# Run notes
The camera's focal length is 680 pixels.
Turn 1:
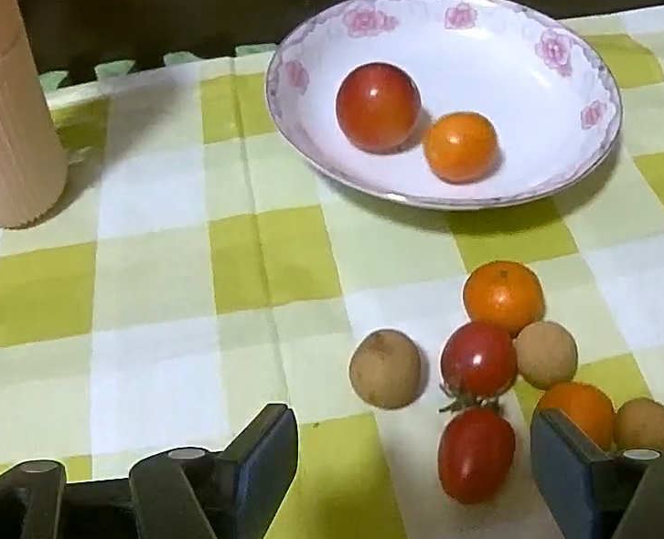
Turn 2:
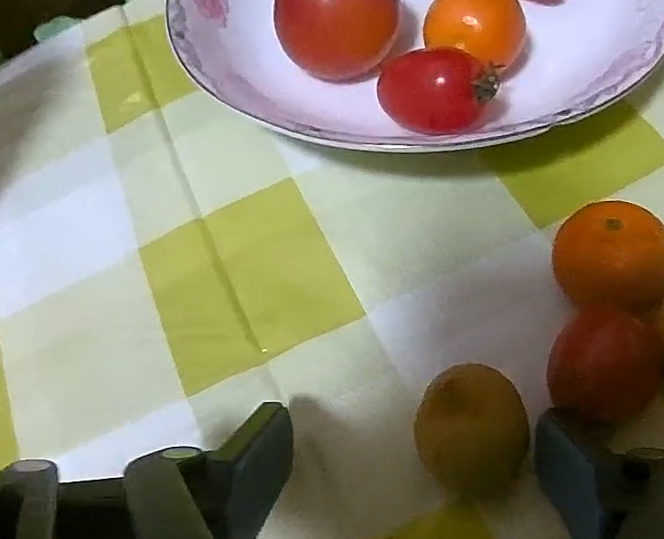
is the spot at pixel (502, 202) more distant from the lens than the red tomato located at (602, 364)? yes
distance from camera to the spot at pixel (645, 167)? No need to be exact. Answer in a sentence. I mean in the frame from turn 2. Looking through the camera, the spot at pixel (645, 167) is about 8 in away.
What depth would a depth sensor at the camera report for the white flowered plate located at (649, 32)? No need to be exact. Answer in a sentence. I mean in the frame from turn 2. The distance between the lens and the white flowered plate located at (649, 32) is 8 in.
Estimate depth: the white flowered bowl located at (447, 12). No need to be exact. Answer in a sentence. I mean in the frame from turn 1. The depth of the white flowered bowl located at (447, 12) is 16 in.
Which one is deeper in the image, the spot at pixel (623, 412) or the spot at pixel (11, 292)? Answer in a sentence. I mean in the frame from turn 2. Of the pair the spot at pixel (11, 292) and the spot at pixel (623, 412), the one farther out is the spot at pixel (11, 292).
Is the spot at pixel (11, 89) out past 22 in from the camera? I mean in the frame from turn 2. no
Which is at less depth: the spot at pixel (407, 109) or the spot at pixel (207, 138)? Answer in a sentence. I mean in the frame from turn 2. Comparing the spot at pixel (407, 109) and the spot at pixel (207, 138), the smaller distance from the camera belongs to the spot at pixel (407, 109).
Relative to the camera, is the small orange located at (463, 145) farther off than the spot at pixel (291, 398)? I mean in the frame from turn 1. yes
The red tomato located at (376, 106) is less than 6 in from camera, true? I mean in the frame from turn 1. no
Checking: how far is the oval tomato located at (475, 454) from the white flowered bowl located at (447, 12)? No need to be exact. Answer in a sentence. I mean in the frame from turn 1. The straight-line distance between the oval tomato located at (475, 454) and the white flowered bowl located at (447, 12) is 11 in.
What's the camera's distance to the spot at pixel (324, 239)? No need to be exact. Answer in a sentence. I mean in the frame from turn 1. The z-distance from the camera to the spot at pixel (324, 239) is 13 in.
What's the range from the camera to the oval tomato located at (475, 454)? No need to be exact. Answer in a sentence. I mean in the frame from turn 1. Along the camera's viewing axis, the oval tomato located at (475, 454) is 9 in out.
